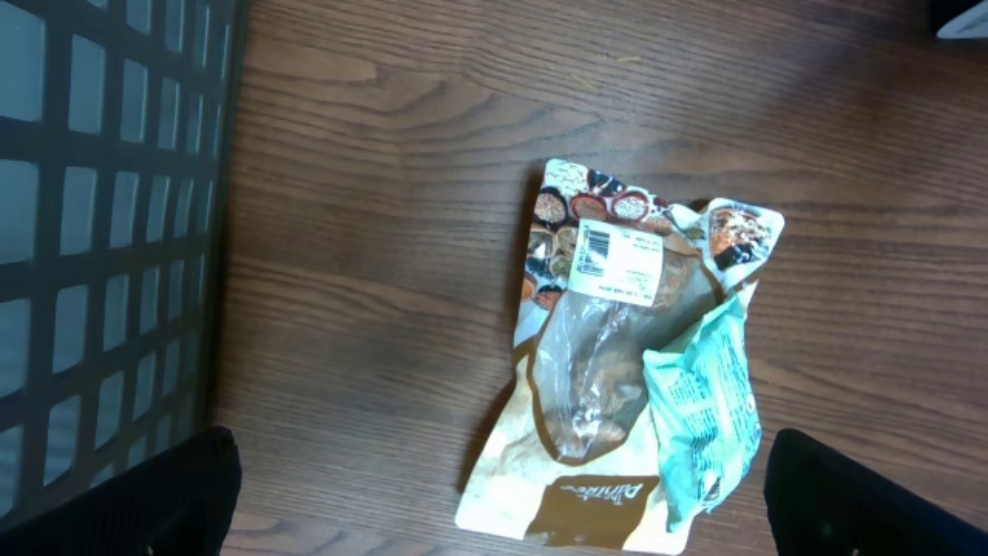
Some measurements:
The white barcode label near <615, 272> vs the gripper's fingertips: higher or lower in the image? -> higher
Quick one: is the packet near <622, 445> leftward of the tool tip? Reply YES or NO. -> NO
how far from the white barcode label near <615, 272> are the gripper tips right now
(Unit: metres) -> 0.195 meters
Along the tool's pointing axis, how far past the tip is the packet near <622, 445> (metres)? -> 0.150 meters
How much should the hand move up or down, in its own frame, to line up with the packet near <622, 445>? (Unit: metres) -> 0.143 meters down
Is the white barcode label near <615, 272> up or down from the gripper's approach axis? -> down
